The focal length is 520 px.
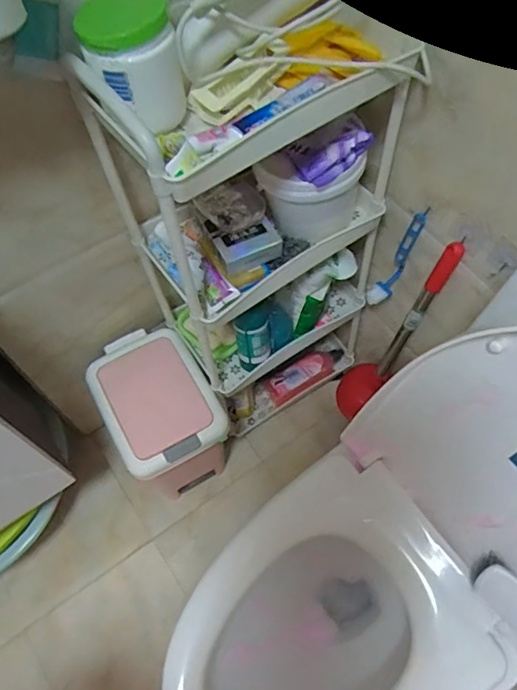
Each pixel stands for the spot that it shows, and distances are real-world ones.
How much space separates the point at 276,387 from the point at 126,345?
38.5 cm

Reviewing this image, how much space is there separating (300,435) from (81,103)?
87.5cm

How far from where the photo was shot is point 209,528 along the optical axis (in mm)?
1169

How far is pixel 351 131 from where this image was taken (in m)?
0.683

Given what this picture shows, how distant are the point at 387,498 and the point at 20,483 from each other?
549 millimetres

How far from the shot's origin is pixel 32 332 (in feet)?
2.975

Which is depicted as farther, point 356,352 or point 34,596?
point 356,352

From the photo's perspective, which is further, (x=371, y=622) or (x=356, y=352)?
(x=356, y=352)

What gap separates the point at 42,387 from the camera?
1.045m

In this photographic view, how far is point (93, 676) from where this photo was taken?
1035mm

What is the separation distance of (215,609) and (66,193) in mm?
614

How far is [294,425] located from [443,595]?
581mm

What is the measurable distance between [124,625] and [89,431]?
42.2 cm

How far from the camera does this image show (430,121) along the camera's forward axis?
0.703 metres

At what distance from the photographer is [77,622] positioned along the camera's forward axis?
1.082 meters

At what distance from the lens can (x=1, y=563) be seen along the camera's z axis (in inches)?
38.79

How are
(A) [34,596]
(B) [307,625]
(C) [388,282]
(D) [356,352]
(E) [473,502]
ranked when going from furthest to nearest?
(D) [356,352], (A) [34,596], (C) [388,282], (B) [307,625], (E) [473,502]

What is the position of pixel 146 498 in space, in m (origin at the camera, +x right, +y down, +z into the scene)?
(-0.255, 0.349, 1.189)

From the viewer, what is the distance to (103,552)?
1149 mm

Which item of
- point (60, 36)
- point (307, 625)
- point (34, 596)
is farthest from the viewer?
point (34, 596)

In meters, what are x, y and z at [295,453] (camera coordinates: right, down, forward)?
(0.086, 0.254, 1.231)

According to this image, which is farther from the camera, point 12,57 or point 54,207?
point 54,207

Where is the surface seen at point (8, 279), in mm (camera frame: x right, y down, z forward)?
(-372, -97, 776)
